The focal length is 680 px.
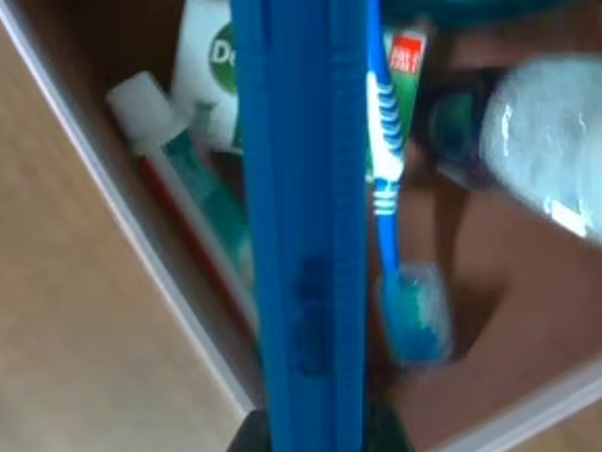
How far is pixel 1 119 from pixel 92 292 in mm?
77

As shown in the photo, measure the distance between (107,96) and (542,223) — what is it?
18.1cm

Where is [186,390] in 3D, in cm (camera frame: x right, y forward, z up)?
(-4.8, 28.4, -6.8)

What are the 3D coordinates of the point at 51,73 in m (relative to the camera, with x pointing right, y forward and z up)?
(-0.066, 0.176, 0.040)

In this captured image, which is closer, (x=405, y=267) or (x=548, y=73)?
(x=548, y=73)

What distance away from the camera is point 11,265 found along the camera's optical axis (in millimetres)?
269

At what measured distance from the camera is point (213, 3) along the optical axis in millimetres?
234

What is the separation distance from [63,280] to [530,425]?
18.1 centimetres

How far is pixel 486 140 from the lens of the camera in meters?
0.185

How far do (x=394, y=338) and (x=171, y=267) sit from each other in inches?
4.30

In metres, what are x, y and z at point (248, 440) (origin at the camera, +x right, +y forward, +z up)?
(-0.006, 0.084, -0.026)

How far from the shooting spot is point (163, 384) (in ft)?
0.929

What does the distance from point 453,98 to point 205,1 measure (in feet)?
0.304

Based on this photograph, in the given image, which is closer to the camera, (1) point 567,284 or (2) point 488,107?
(2) point 488,107

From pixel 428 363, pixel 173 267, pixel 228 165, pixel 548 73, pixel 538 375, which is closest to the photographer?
pixel 548 73

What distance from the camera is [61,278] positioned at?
272 mm

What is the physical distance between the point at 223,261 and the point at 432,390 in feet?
0.352

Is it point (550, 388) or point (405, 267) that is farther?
point (405, 267)

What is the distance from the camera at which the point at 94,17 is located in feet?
0.828

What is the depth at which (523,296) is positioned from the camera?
0.943 feet

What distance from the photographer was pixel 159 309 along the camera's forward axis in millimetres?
277

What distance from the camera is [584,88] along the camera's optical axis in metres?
0.167

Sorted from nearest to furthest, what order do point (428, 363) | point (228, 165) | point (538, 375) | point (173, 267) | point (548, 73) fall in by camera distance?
point (548, 73) < point (173, 267) < point (538, 375) < point (228, 165) < point (428, 363)
